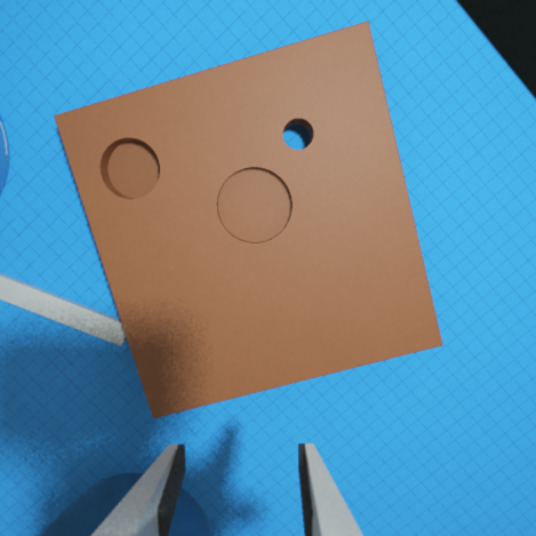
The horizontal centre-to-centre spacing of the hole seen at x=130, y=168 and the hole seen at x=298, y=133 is 9.3 centimetres.
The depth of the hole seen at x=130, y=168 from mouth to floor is 1.3 centimetres.
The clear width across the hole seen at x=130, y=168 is 3.3 centimetres.
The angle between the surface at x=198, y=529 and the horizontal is 83 degrees.
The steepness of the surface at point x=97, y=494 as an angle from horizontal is 82 degrees.
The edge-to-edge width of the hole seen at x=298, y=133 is 1.6 centimetres.
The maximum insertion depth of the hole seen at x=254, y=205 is 0.6 centimetres.
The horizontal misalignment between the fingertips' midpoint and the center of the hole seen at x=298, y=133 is 11.4 centimetres.
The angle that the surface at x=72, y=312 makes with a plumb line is 89 degrees.
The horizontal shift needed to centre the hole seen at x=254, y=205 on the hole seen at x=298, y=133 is 4.5 centimetres.
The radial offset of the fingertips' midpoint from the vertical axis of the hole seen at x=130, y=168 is 11.6 centimetres.
